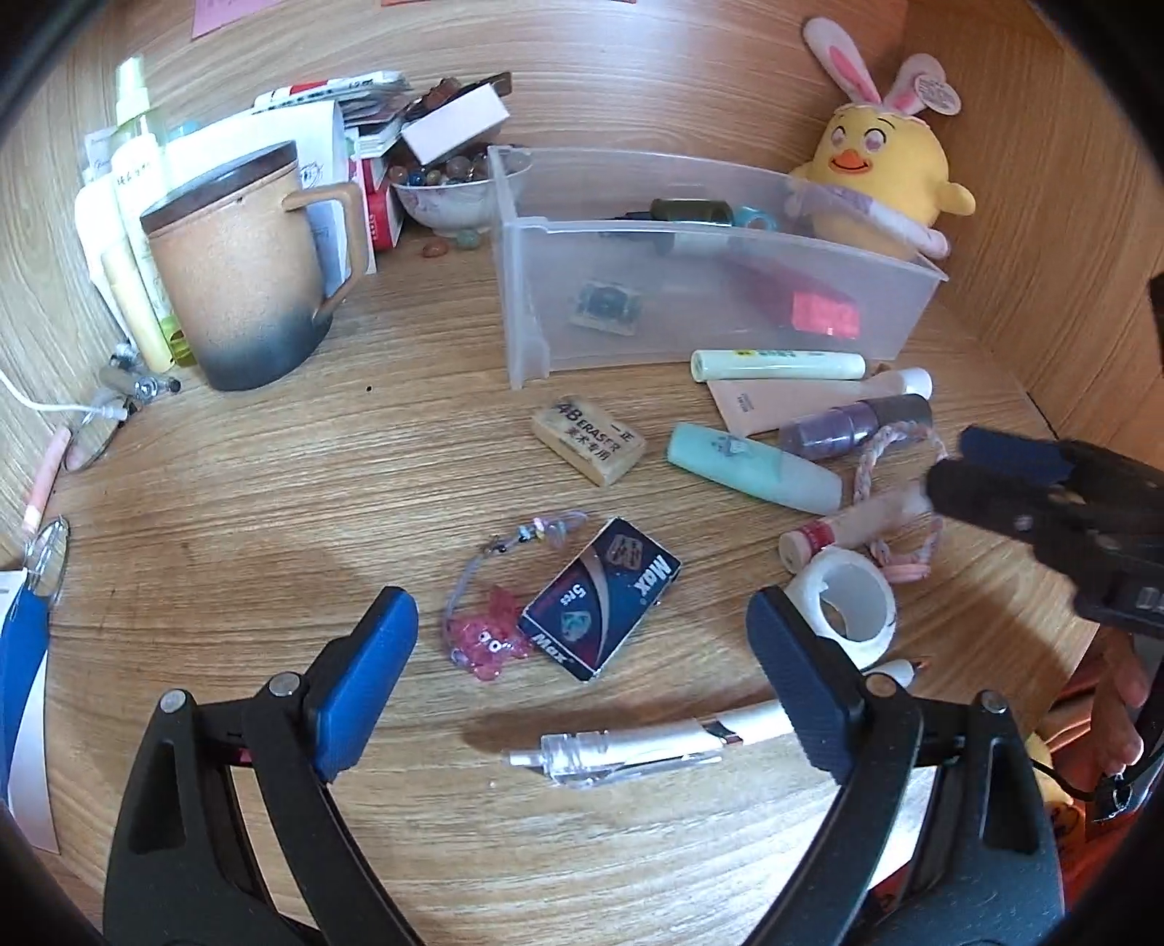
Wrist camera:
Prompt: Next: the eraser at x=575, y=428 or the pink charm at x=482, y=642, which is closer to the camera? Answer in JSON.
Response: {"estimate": "pink charm"}

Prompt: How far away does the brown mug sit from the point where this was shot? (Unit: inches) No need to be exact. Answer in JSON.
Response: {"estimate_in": 5}

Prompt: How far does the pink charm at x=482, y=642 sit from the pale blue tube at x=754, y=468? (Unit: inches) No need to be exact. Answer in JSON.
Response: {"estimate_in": 4}

